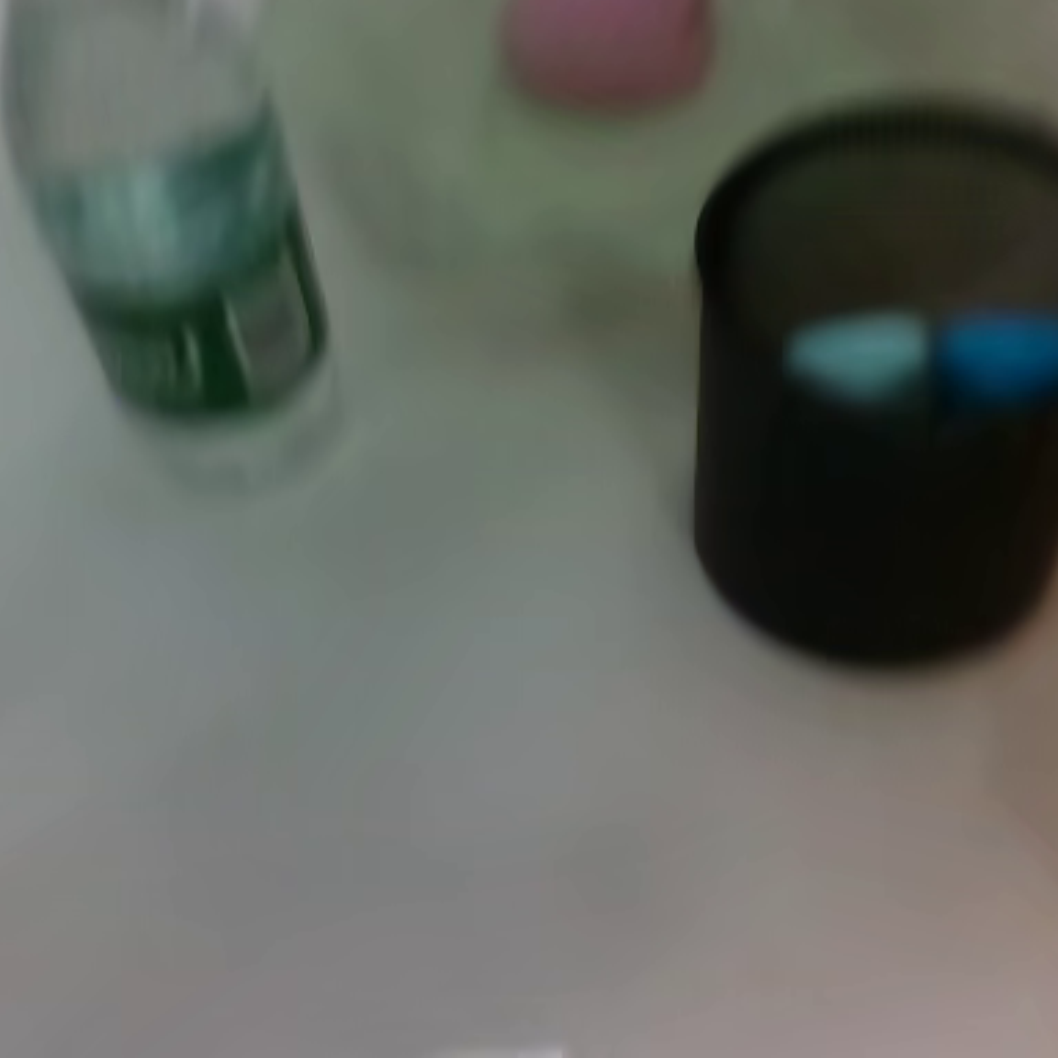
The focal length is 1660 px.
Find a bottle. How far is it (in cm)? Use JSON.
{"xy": [169, 219], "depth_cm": 36.0}
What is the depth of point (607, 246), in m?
0.446
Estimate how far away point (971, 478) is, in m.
0.308
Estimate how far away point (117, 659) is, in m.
0.392
